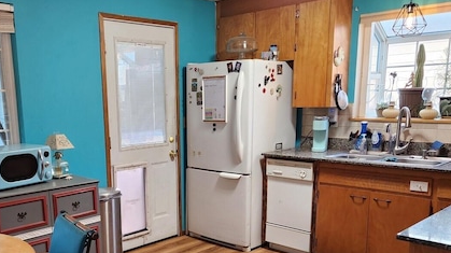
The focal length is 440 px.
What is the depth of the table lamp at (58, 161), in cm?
335.7
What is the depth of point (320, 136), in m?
4.020
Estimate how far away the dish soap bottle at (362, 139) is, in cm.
383.4
